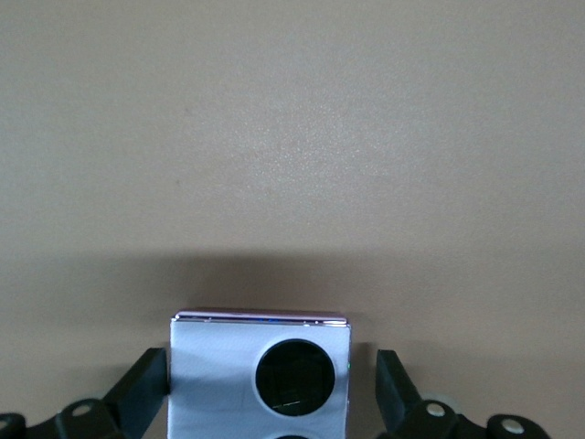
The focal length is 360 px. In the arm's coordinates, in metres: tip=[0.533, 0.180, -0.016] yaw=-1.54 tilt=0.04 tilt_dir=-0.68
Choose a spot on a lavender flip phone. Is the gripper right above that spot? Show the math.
Lavender flip phone: pixel (260, 375)
Spot straight below the gripper: (273, 357)
Offset right in the image: about -0.005 m
Offset up in the image: about 0.001 m
Image right, in the arm's axes = (cos(yaw), sin(yaw)) = (cos(-1.54), sin(-1.54)) = (0.031, -1.000)
Image up, in the arm's axes = (-sin(yaw), cos(yaw)) = (1.000, 0.031)
Move = offset right * image right + offset up * image up = -0.005 * (0.031, -1.000) + 0.001 * (1.000, 0.031) = (0.001, 0.005) m
New position = tip + move = (0.533, 0.180) + (0.001, 0.005) = (0.534, 0.185) m
Distance to move = sqrt(0.001^2 + 0.005^2) = 0.005 m
Lined up (within 0.02 m)? 0.005 < 0.02, so yes
